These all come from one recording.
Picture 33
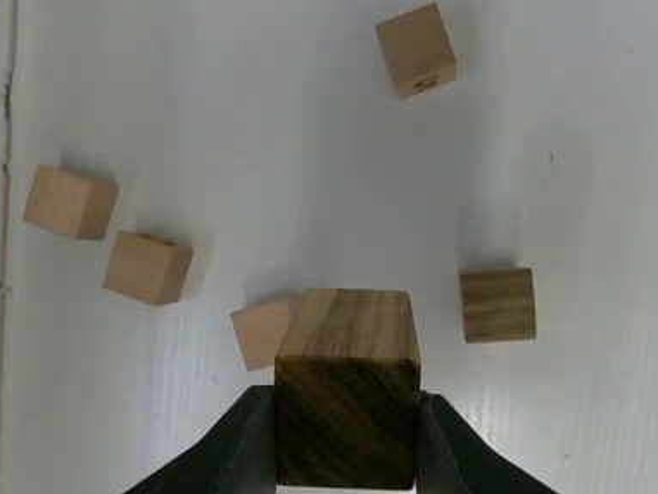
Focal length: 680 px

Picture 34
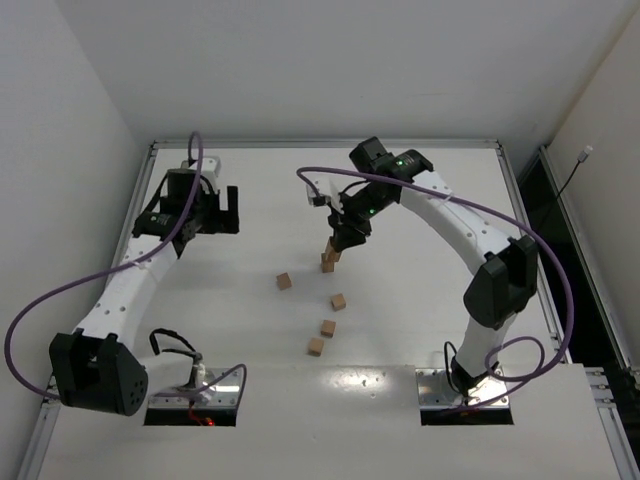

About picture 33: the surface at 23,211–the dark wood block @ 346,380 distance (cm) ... 29.7
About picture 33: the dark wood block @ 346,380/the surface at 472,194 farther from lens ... surface at 472,194
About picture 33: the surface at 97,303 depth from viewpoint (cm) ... 36.8
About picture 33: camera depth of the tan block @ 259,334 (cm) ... 32.4
